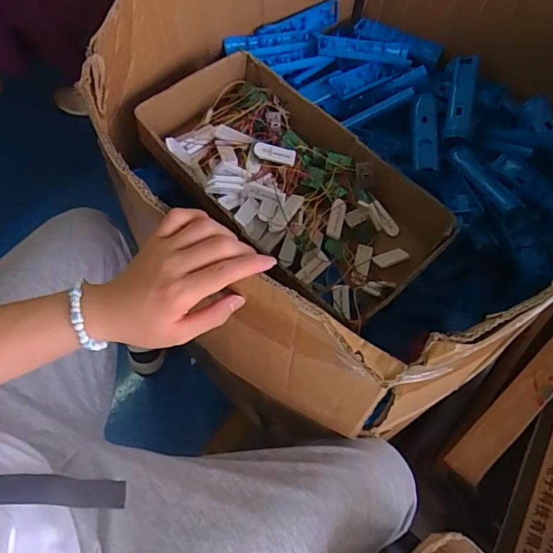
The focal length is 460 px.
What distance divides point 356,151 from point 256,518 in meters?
0.50

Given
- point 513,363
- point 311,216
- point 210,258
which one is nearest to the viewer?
point 210,258

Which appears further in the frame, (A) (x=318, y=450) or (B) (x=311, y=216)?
(B) (x=311, y=216)

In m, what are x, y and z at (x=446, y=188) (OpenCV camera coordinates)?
(0.267, -0.138, 0.723)

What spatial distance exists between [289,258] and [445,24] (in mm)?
527

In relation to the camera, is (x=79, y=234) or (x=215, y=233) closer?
(x=215, y=233)

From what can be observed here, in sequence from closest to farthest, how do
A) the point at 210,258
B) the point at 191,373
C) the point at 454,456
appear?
the point at 210,258, the point at 454,456, the point at 191,373

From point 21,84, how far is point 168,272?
1515mm

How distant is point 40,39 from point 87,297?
4.280ft

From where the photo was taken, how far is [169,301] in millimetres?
353

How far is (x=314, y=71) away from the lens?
0.79 m

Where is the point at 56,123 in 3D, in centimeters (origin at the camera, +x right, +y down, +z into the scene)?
(-75.9, -52.8, 160.5)

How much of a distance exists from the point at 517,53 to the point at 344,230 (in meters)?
0.43

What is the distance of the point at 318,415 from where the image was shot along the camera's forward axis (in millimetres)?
545

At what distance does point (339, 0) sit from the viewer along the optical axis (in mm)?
810

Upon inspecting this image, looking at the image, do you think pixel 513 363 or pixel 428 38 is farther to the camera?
pixel 513 363

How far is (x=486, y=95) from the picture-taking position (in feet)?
2.48

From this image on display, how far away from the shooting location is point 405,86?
770 mm

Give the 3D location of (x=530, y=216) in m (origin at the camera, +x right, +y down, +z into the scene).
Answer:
(0.380, -0.090, 0.687)

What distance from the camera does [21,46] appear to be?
1385 mm

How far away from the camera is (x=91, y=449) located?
19.07 inches

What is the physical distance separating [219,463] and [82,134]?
143.8 centimetres

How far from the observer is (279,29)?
0.80m
